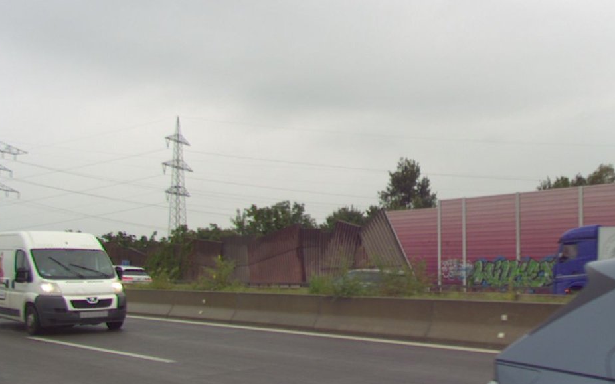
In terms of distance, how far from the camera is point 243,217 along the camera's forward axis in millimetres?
67184

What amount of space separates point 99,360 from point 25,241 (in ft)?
32.0

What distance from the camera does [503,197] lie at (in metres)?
36.7

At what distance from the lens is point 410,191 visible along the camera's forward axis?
52388 millimetres

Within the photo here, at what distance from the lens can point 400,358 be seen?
10.5m

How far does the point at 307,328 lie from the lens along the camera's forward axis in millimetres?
15664

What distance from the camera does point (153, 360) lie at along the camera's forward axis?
36.7ft

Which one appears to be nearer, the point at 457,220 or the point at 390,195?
the point at 457,220

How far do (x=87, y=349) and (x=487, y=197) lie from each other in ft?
92.9

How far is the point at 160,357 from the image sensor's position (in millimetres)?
11565

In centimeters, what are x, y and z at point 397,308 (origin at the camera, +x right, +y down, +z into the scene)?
(187, 236, 1369)

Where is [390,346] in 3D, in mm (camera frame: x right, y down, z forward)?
(1553, 2838, 12295)

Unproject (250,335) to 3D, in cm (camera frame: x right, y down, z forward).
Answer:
(-125, 312, 1499)

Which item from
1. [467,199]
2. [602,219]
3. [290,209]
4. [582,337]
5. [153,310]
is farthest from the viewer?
[290,209]

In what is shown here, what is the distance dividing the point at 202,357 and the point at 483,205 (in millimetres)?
28748

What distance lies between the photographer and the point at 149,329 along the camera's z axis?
57.1 feet

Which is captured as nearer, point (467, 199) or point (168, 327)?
point (168, 327)

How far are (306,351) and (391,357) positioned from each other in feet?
5.98

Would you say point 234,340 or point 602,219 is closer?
point 234,340

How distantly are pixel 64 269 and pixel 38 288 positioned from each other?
129 centimetres

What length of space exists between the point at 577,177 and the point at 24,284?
32304mm

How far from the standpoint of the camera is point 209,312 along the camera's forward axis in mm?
19291

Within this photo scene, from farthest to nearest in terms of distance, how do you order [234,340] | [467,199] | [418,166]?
[418,166] > [467,199] > [234,340]
